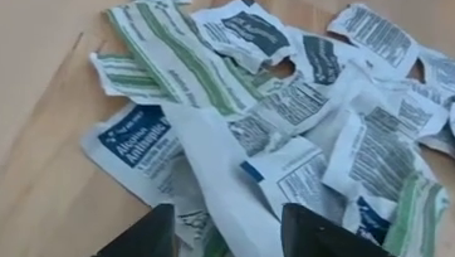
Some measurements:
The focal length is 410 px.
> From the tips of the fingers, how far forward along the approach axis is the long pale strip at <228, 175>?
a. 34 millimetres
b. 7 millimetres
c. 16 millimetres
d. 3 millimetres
a
